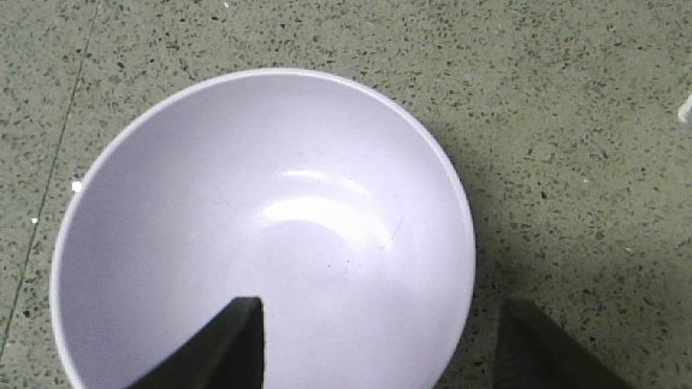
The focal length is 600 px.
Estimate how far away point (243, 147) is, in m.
0.23
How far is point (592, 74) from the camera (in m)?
0.28
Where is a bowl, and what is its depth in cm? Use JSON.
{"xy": [284, 187], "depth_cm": 23.9}
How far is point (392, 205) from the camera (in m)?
0.23
